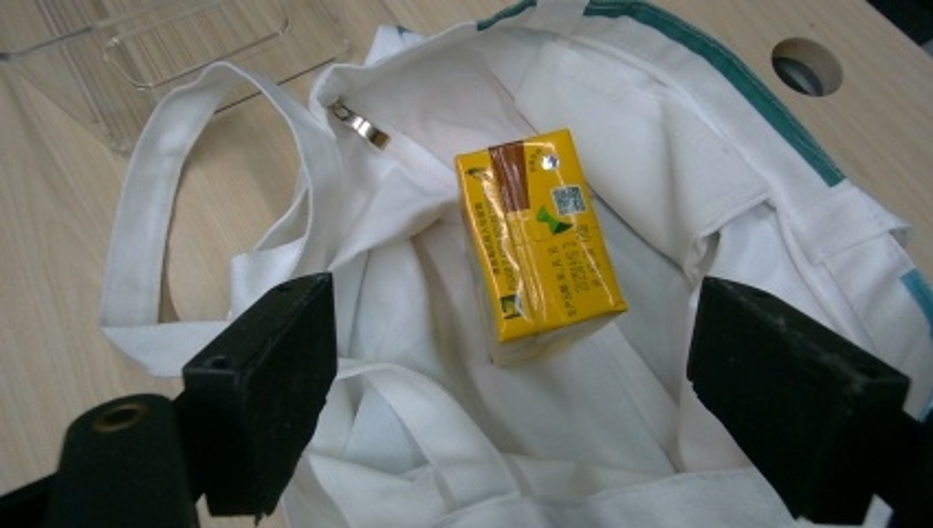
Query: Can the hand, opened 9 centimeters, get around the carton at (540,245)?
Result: yes
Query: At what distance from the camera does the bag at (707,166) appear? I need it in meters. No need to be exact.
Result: 0.22 meters
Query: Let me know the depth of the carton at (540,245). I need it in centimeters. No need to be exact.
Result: 15 centimeters
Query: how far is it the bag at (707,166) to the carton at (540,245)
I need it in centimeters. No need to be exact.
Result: 12 centimeters
